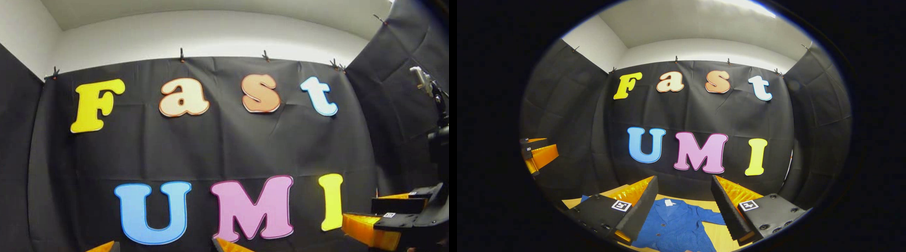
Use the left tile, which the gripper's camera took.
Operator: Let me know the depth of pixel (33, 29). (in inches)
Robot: 42.7
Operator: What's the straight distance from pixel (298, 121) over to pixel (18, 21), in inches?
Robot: 87.0
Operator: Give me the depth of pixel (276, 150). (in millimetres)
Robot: 942
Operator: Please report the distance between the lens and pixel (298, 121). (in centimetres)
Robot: 104.2
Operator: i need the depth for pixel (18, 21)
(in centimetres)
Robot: 86.7
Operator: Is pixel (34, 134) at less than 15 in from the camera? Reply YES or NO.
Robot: NO
